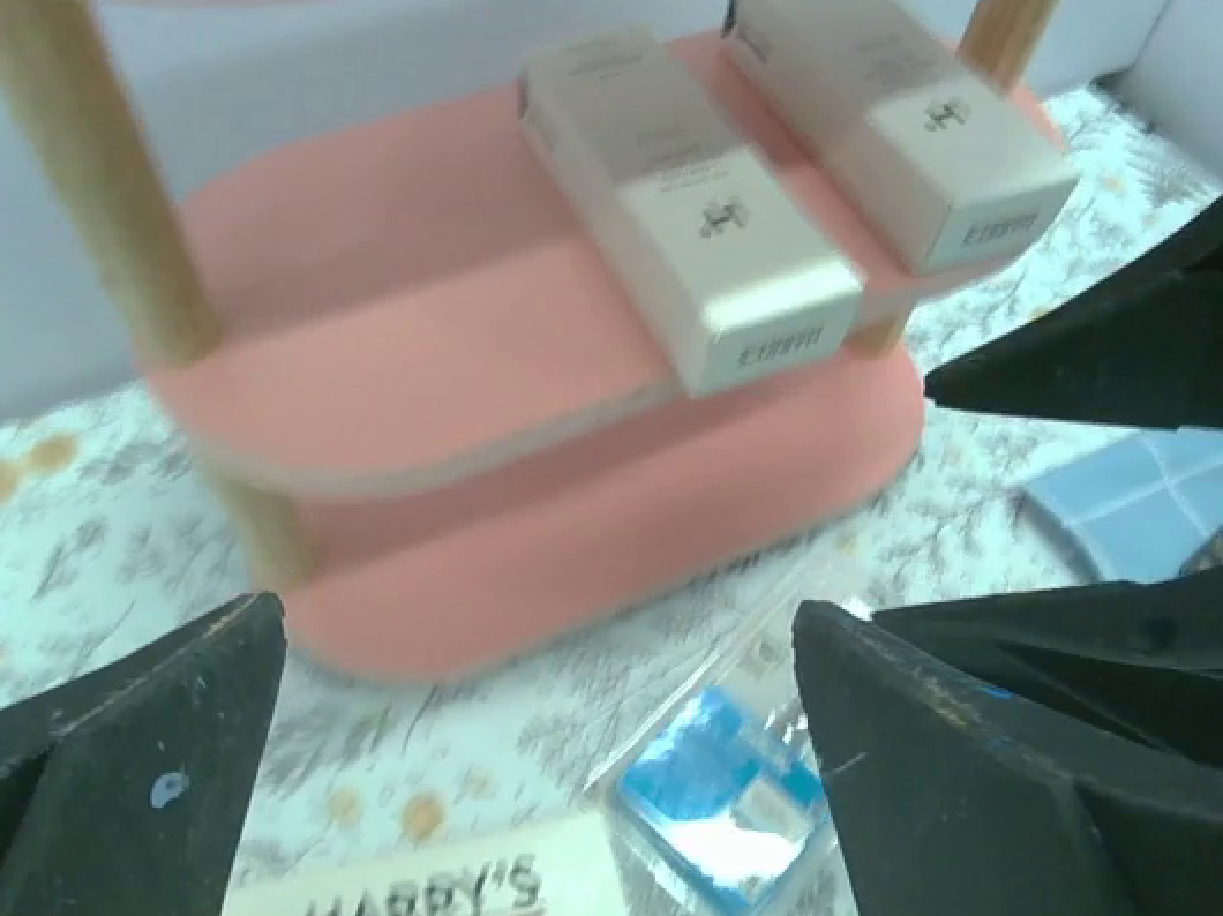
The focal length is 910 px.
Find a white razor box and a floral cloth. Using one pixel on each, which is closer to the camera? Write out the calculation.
White razor box: pixel (744, 294), depth ≈ 28.5 cm
Floral cloth: pixel (5, 559), depth ≈ 49.1 cm
Comparison: 28.5 < 49.1
Closer to the camera: white razor box
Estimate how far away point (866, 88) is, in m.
0.34
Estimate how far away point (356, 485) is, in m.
0.29
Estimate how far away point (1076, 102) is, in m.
0.72
